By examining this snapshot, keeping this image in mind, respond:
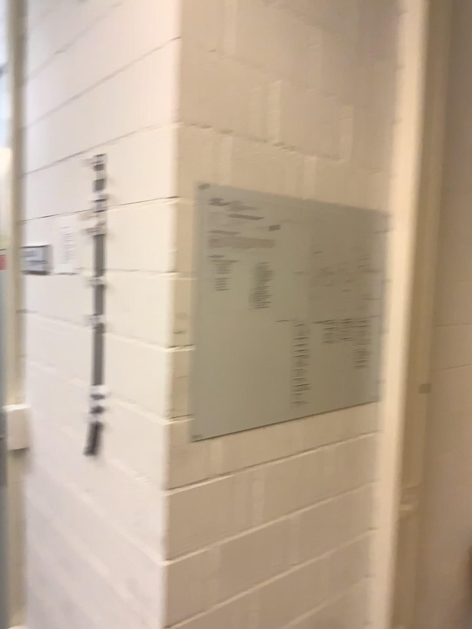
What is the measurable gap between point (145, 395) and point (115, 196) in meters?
0.46

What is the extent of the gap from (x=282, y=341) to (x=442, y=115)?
800mm

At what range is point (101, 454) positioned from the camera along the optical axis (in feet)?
4.53

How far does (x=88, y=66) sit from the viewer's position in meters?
1.42

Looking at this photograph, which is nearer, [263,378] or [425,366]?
[263,378]

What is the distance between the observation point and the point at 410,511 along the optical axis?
1.52 metres

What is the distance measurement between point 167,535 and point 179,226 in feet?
2.13

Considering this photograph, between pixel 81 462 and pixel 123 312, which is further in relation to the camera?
pixel 81 462

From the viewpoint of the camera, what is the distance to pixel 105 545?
1.41 metres

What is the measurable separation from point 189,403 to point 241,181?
0.47 m

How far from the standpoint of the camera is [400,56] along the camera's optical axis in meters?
1.37

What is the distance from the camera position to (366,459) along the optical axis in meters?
1.44

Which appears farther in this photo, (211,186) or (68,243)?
(68,243)

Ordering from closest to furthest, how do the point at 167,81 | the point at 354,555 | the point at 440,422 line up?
the point at 167,81, the point at 354,555, the point at 440,422

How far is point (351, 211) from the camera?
130 centimetres

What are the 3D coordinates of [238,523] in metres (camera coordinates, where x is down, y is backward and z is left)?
(0.48, -1.17, -0.01)

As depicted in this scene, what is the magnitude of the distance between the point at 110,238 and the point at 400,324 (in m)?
0.83

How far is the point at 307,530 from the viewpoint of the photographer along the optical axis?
1.31 m

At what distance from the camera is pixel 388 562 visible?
60.4 inches

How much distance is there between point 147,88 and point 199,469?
32.9 inches

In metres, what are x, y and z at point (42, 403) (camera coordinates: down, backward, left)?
(0.33, -1.79, 0.66)

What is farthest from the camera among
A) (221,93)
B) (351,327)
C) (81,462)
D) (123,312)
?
(81,462)

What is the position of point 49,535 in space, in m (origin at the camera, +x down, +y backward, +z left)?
(0.78, -1.79, 0.64)
